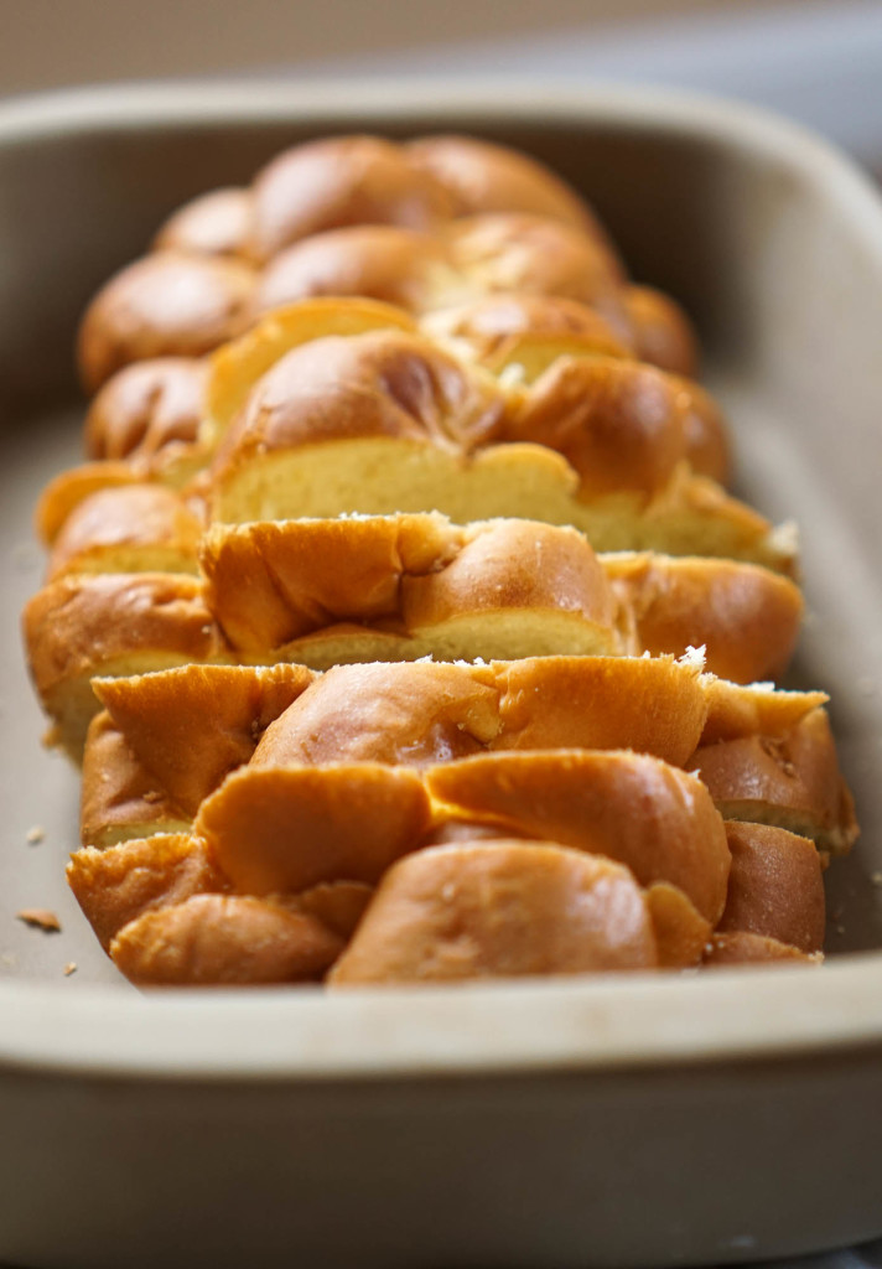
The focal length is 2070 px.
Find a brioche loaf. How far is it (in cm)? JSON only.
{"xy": [380, 580], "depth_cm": 36.7}
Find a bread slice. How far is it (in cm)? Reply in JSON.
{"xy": [444, 728], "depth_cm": 34.0}
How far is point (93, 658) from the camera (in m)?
0.390
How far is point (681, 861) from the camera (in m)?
0.322
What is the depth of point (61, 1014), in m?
0.293
